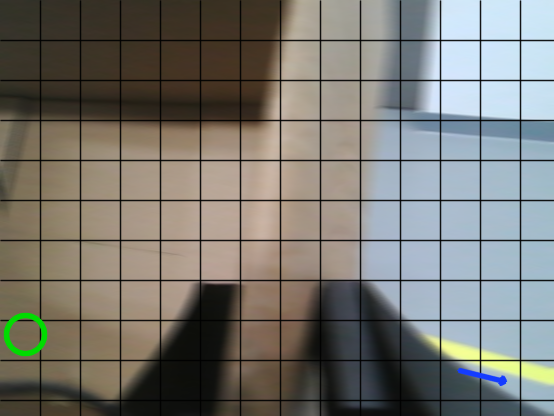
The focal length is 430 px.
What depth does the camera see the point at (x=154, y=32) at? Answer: about 0.274 meters
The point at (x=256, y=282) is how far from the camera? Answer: about 0.082 meters
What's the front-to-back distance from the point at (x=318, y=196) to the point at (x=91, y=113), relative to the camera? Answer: about 0.292 meters
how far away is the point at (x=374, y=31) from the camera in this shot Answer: about 0.181 meters
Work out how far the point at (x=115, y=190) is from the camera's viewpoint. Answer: about 0.383 meters
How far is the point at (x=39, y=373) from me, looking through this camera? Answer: about 0.369 meters
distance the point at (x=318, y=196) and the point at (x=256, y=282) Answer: about 0.038 meters
